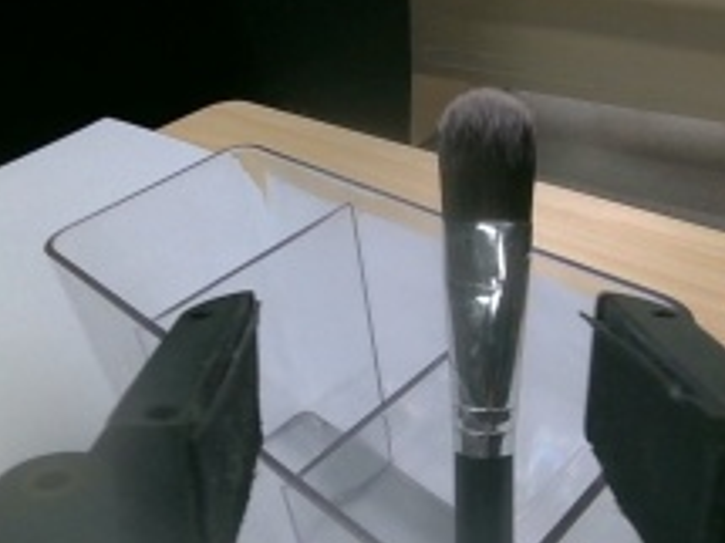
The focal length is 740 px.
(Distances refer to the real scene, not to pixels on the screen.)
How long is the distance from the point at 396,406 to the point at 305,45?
100.4cm

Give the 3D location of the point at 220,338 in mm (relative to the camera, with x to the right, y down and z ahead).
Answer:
(-17, 8, 88)

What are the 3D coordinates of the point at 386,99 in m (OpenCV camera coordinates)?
(0.040, -0.291, 1.257)

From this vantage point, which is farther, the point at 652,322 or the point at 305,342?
the point at 305,342

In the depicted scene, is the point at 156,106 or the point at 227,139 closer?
the point at 227,139

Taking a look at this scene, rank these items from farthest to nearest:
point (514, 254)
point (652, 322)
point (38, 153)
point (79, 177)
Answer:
point (38, 153), point (79, 177), point (514, 254), point (652, 322)

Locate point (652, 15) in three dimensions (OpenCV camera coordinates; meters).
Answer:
(0.494, -0.436, 1.261)

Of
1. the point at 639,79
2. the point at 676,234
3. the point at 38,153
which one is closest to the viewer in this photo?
the point at 676,234

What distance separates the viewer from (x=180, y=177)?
185mm

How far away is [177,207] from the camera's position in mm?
186

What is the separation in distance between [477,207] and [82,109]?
0.799 m

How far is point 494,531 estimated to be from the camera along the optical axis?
0.455 ft

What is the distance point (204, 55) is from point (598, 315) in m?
0.920

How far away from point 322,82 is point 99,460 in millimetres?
1098

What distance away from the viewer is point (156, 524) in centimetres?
7.1

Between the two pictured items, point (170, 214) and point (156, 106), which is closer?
point (170, 214)

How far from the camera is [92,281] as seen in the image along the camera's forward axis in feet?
0.499

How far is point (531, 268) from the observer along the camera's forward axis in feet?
0.430

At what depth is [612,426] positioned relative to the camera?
0.093 m

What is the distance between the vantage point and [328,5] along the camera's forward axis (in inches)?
42.86

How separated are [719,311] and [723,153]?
124.2cm

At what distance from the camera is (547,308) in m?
0.130

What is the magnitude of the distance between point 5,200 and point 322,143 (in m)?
0.196
